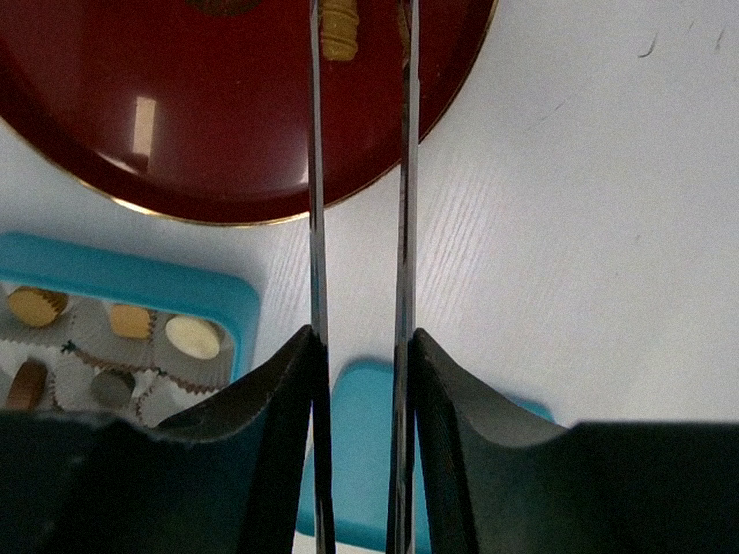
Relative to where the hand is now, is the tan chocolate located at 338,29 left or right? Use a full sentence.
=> To line up with the tan chocolate located at 338,29, the gripper must shift left.
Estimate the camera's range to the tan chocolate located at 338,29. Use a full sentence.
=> From the lens, the tan chocolate located at 338,29 is about 24.1 cm away.
